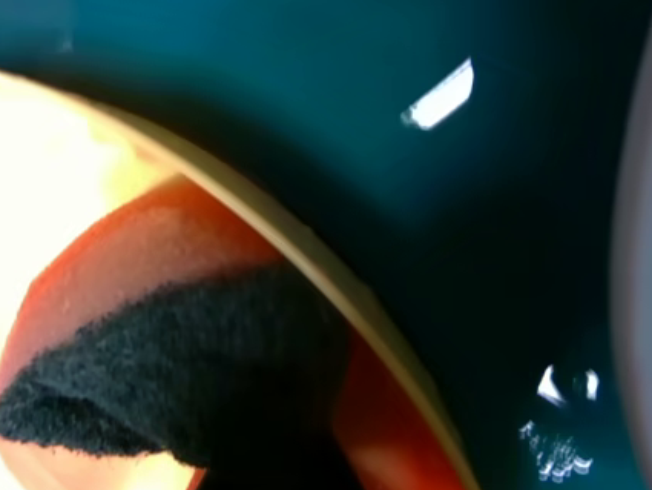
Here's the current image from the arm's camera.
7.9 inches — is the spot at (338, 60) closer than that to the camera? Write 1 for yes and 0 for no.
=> 1
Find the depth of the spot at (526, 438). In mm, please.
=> Roughly 93 millimeters
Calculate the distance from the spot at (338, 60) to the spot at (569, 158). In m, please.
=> Roughly 0.038 meters
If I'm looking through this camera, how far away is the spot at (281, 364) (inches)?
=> Roughly 3.1 inches
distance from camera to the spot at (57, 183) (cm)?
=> Roughly 10.7 centimeters
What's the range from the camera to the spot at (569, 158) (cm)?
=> Roughly 7.6 centimeters
